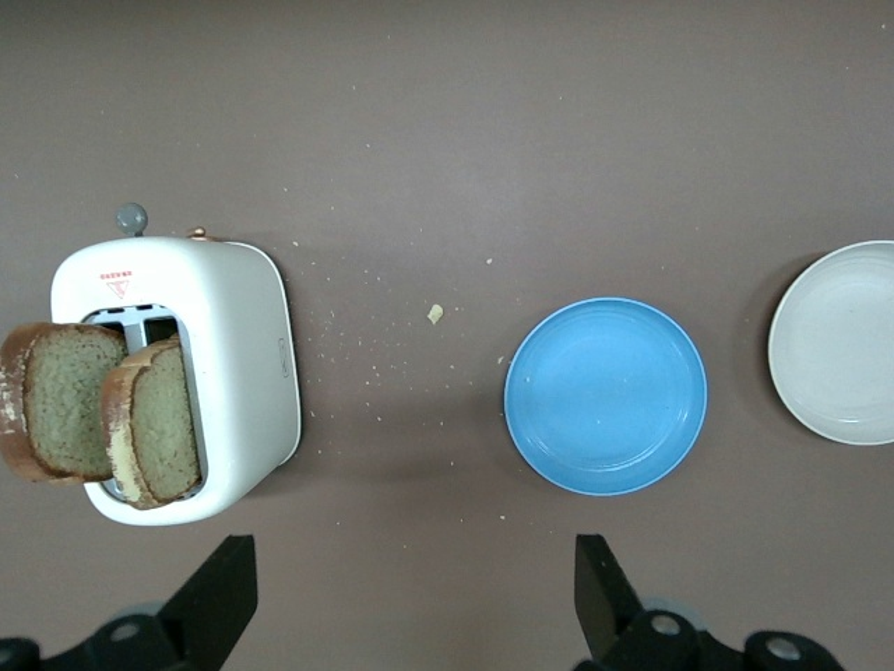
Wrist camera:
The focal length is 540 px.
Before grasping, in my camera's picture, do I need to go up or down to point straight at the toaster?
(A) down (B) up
(B)
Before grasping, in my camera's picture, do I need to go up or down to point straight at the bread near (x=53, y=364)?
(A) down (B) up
(B)
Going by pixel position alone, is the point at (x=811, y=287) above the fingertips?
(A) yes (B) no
(A)
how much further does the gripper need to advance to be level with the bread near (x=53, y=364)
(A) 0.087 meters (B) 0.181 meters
(B)
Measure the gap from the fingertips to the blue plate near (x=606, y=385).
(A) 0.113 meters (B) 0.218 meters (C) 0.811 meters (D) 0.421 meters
(D)
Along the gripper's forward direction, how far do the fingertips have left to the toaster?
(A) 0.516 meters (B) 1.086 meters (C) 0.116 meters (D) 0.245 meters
(D)
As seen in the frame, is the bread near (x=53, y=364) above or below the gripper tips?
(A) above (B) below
(A)
